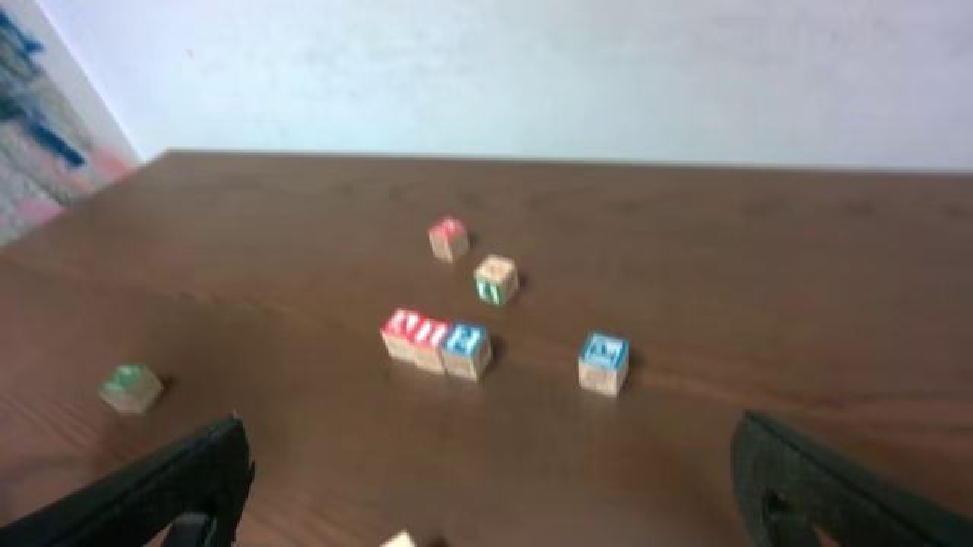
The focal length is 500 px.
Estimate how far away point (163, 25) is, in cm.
85.5
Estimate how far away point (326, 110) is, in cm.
82.0
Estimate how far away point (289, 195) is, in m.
0.73
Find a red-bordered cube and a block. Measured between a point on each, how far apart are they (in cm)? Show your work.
Red-bordered cube: at (403, 324), depth: about 42.4 cm
Block: at (602, 359), depth: about 35.9 cm
Difference in the image plane: about 15.6 cm
Depth difference = 42.4 - 35.9 = 6.5 cm
Total distance = sqrt(difference in the image plane^2 + depth difference^2) = sqrt(15.6^2 + 6.5^2) = 16.9 cm
